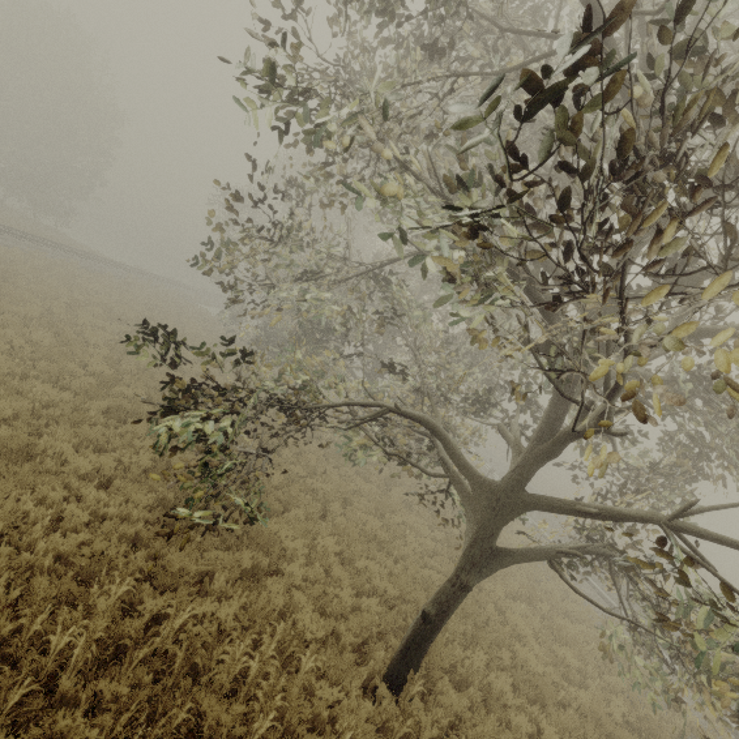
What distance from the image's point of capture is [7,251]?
2052 cm

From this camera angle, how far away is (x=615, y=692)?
31.4 ft

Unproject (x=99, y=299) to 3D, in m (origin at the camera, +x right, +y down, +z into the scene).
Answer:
(-13.00, -3.42, 20.61)

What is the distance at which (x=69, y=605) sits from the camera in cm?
534

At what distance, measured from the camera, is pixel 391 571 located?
998cm

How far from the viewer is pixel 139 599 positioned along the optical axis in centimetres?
595

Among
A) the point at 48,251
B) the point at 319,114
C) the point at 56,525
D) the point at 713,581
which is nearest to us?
the point at 319,114

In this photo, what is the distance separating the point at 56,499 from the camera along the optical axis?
675cm

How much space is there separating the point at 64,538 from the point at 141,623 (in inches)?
84.7

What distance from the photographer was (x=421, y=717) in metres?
5.87

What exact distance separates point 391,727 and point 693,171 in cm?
706

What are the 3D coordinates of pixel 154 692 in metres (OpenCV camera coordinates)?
(-2.24, 3.38, 4.57)

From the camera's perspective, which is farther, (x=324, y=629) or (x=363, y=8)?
(x=324, y=629)

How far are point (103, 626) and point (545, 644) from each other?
32.5 ft

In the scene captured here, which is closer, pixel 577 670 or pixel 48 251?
pixel 577 670

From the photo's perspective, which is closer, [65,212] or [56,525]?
[56,525]

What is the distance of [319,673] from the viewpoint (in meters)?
6.17

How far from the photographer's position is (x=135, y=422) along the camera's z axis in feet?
18.6

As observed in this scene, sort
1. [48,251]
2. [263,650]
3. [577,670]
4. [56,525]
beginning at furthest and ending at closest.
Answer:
1. [48,251]
2. [577,670]
3. [56,525]
4. [263,650]

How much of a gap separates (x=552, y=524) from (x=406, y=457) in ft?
67.0
